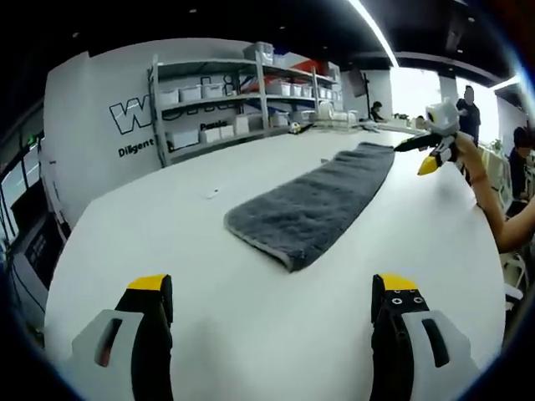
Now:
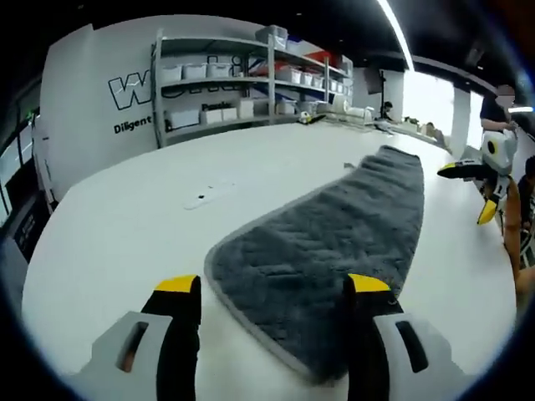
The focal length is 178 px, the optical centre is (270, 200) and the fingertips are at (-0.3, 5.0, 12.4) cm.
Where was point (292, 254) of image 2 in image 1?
[276, 207]
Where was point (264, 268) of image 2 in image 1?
[259, 215]
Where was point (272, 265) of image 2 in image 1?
[264, 212]
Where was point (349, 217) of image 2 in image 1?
[315, 189]
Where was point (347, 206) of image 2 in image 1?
[315, 183]
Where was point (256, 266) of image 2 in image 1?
[254, 214]
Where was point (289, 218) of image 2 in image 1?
[275, 193]
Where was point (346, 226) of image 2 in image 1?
[312, 193]
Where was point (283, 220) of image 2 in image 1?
[271, 194]
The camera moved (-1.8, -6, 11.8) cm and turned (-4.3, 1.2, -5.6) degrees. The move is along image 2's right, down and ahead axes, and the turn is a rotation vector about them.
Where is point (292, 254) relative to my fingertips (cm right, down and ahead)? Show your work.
Match in image 1: (276, 207)
Lens distortion: small
Without the rotation = (276, 207) rotated by (4.3, -1.2, 5.6) degrees = (272, 194)
Parallax in y = 194 - 254 = -60 px
Pixels from centre = 194 - 200 = -6 px
Depth = (focal length · move down - pixels from centre · move ahead) / parallax = (178 · (-6) - (-6) · 11.8) / (-60) = (-1068 - (-70.8)) / (-60) = -997.2 / (-60) = 16.6 cm
Right of the camera ≈ 2.1 cm
Down from the camera ≈ 5.2 cm
From the fingertips = (right, down, depth) - fingertips = (2.1, 5.2, 16.6) - (-0.3, 5.0, 12.4) = (2.4, 0.2, 4.2) cm
Between the fingers? no
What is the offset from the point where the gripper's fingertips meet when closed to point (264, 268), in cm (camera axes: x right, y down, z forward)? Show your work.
Match in image 1: (259, 215)
Lens distortion: small
Without the rotation = (259, 215) rotated by (4.3, -1.2, 5.6) degrees = (255, 200)
Parallax in y = 200 - 268 = -68 px
Pixels from centre = 200 - 200 = 0 px
Depth = (focal length · move down - pixels from centre · move ahead) / parallax = (178 · (-6) - 0 · 11.8) / (-68) = (-1068 - 0) / (-68) = -1068 / (-68) = 15.7 cm
Right of the camera ≈ -0.6 cm
Down from the camera ≈ 6.4 cm
From the fingertips = (right, down, depth) - fingertips = (-0.6, 6.4, 15.7) - (-0.3, 5.0, 12.4) = (-0.3, 1.4, 3.3) cm
Between the fingers? no
